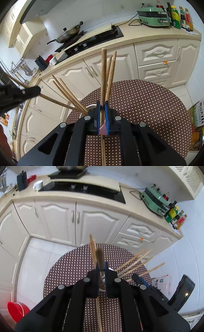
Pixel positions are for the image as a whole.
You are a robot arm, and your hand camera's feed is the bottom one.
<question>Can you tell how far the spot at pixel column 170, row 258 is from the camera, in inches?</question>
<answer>31.8</answer>
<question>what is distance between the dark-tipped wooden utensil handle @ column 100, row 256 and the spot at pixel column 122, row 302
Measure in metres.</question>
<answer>0.083</answer>
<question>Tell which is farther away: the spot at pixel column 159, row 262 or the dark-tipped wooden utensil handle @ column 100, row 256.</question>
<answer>spot at pixel column 159, row 262</answer>
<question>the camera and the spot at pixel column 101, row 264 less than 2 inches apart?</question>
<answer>no</answer>
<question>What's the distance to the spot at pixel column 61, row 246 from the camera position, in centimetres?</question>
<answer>104.4</answer>
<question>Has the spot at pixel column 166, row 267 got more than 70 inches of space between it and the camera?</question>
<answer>no</answer>
